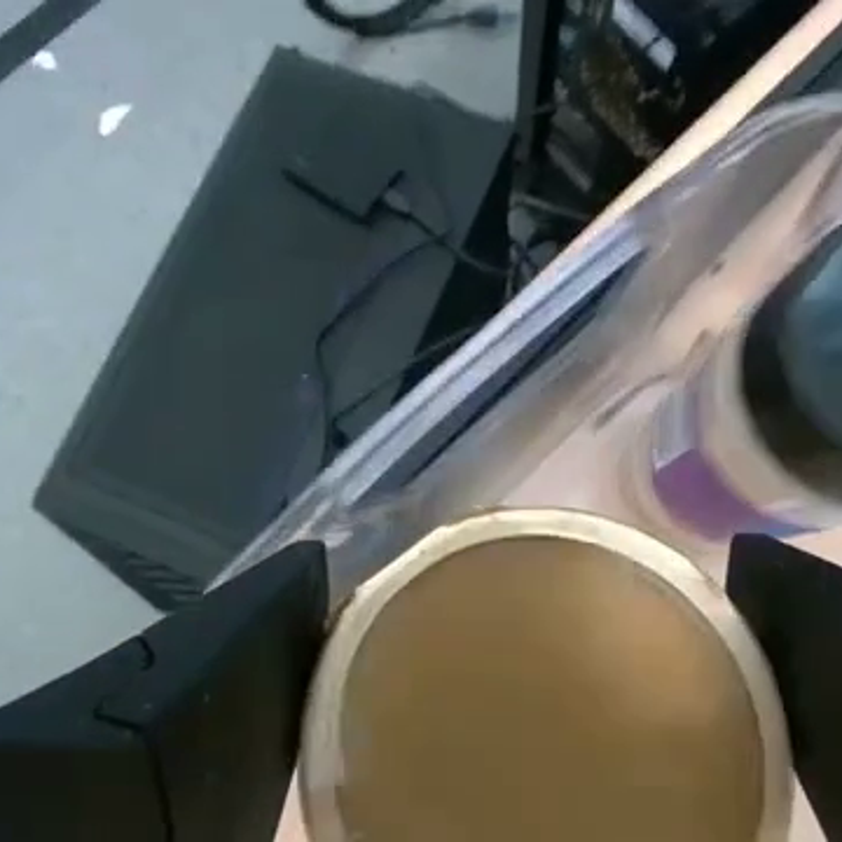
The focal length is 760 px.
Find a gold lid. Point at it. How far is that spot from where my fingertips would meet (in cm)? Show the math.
Where the fingertips would meet: pixel (523, 561), depth ≈ 11.0 cm
Gold lid: pixel (543, 700), depth ≈ 8.8 cm
Ahead = object depth - fingertip depth = 8.8 - 11.0 = -2.2 cm
Right of the fingertips ≈ 0.1 cm
Down from the fingertips ≈ 1.3 cm
Distance = sqrt(ahead^2 + right^2 + down^2) = sqrt((-2.2)^2 + 0.1^2 + 1.3^2) = 2.6 cm
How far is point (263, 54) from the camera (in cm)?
124.9
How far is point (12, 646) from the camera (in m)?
1.045
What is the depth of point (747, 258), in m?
0.237
